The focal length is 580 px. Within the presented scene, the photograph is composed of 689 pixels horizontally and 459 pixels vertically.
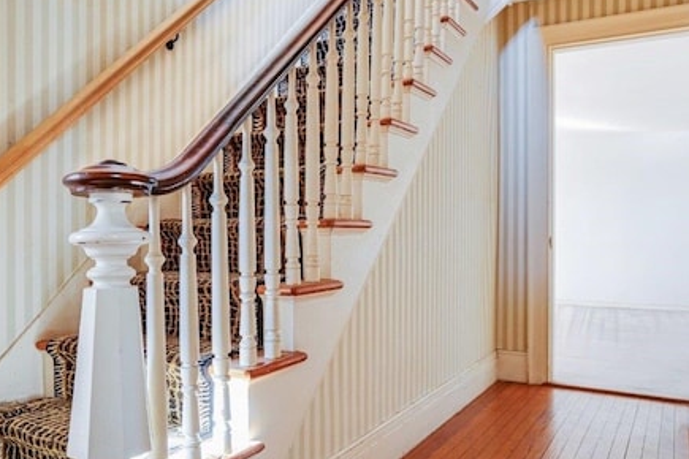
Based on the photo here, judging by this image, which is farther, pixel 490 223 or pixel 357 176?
pixel 490 223

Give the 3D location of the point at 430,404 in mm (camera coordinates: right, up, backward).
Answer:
(402, -833, -2786)

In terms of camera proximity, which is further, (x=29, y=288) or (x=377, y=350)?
(x=377, y=350)

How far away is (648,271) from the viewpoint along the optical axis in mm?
8062

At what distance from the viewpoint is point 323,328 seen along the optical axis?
1878mm

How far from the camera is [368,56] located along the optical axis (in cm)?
215

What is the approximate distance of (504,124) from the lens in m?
3.90

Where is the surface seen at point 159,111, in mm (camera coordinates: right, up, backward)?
(-812, 516, -2500)

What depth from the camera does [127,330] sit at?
1.15m

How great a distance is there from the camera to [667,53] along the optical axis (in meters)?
5.04

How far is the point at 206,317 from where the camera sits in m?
2.05

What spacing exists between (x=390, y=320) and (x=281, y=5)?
76.6 inches

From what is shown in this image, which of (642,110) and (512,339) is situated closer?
(512,339)

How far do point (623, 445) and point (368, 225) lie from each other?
1.63m

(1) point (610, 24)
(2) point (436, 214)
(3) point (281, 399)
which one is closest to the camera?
(3) point (281, 399)

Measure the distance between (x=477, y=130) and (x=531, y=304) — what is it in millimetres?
1156

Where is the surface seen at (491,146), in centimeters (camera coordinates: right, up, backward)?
(94, 53, -382)

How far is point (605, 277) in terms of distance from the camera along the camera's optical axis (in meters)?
8.29

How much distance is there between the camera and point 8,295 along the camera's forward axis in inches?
73.1

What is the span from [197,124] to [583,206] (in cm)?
700

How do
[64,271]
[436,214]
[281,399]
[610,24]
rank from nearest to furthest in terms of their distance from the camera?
[281,399] → [64,271] → [436,214] → [610,24]

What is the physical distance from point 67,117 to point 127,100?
427 mm

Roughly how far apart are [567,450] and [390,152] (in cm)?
151
